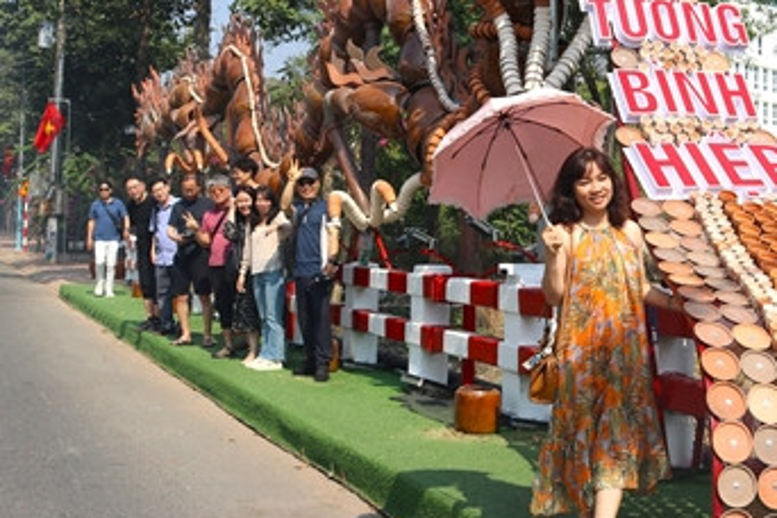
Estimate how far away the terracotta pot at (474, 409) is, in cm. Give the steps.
Opposite edges: (476, 383), (476, 435)
Real size ≈ 29.7 cm
Apparent size = 435 − 383 = 52 px
Focal length ≈ 1200 px
Depth = focal length × real size / apparent size = 1200 × 29.7 / 52 = 685.4 cm
